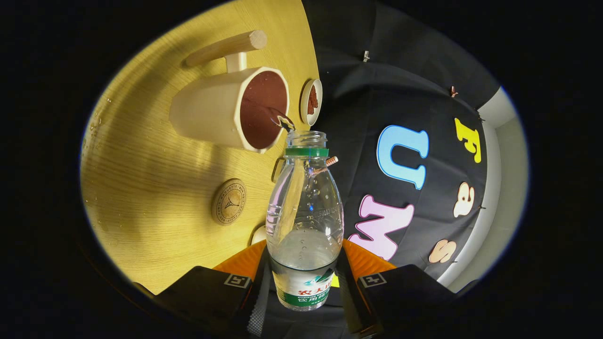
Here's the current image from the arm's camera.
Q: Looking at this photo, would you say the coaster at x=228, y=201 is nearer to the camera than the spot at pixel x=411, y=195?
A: yep
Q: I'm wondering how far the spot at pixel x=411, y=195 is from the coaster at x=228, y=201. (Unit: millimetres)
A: 725 mm
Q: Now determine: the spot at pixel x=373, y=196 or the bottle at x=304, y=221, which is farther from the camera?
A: the spot at pixel x=373, y=196
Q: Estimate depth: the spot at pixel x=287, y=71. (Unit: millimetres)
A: 372 mm
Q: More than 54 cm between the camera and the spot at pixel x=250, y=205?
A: nope
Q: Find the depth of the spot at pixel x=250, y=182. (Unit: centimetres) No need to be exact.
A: 31 cm
